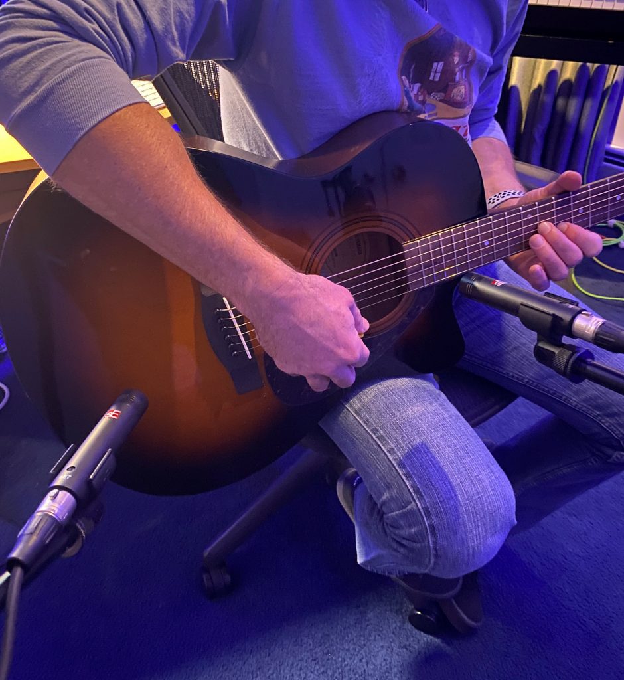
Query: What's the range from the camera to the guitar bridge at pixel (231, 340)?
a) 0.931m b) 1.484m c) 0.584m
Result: a
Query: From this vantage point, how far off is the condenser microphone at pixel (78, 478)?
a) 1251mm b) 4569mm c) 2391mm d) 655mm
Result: d
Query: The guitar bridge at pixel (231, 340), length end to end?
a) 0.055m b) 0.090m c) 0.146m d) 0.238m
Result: c
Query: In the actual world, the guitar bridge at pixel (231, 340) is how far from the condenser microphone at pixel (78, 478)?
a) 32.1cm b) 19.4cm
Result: a
